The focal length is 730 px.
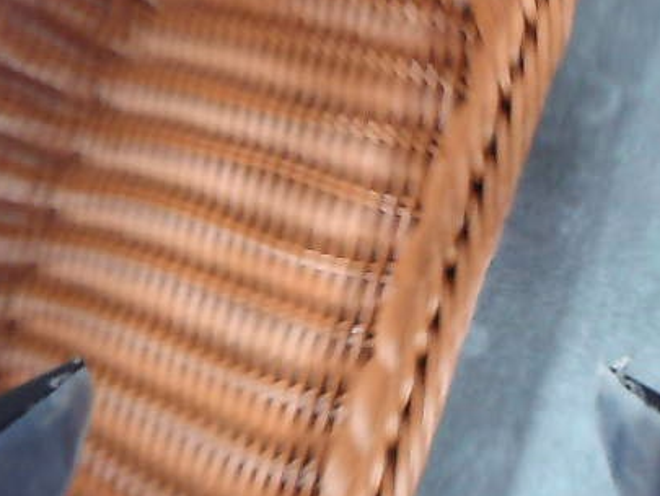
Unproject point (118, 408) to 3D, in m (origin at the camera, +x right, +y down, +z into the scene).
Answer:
(-0.073, 0.056, 0.259)

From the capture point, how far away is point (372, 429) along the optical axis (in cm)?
16.6

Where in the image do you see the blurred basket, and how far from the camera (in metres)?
(235, 243), 0.252 metres

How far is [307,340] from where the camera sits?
0.240 m

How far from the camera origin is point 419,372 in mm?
164

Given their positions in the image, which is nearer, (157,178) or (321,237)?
(321,237)

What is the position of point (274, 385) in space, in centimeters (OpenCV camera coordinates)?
(-1.8, 4.5, 24.1)

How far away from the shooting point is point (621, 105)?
0.709ft

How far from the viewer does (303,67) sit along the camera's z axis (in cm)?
24.9

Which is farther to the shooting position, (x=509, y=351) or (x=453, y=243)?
(x=509, y=351)

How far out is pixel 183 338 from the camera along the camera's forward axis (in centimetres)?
25.4

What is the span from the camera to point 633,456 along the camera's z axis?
0.117m

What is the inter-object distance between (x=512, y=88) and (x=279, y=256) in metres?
0.106

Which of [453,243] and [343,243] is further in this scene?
[343,243]

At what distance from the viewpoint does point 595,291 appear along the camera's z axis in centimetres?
21.3

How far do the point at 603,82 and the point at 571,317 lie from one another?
7.2cm

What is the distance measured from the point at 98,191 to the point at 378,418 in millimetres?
155

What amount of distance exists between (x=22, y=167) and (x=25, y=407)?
169 millimetres
